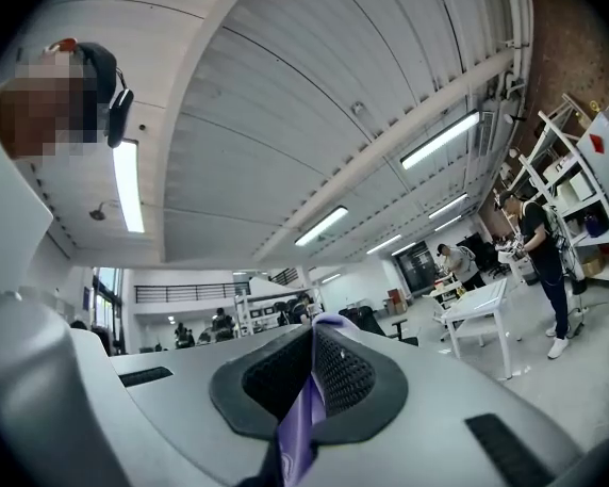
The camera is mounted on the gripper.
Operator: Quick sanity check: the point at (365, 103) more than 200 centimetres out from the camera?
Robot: no
